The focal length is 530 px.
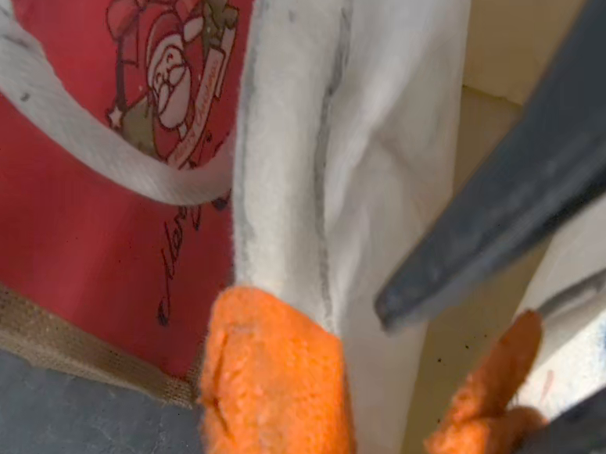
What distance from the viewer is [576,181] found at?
0.060 meters

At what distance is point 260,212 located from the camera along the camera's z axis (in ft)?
0.338

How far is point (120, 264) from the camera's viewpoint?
0.232m

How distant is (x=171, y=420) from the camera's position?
0.299 m

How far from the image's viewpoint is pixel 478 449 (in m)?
0.074

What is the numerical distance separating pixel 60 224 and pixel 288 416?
133mm

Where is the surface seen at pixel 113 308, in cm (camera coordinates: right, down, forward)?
(-7.9, 3.4, 22.9)

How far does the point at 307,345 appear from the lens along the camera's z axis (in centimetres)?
9.4

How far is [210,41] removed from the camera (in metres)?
0.280

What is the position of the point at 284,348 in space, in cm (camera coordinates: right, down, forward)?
(-0.3, 2.0, 9.1)

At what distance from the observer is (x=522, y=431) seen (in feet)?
0.257

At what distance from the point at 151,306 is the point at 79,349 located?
6.3cm

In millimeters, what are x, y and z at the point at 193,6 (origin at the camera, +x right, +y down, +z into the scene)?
(-48, -91, 260)

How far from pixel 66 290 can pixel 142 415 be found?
133 millimetres

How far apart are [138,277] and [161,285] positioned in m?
0.026

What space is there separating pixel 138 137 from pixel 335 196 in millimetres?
146

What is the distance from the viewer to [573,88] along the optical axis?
59 mm

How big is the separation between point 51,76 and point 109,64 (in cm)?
7.5
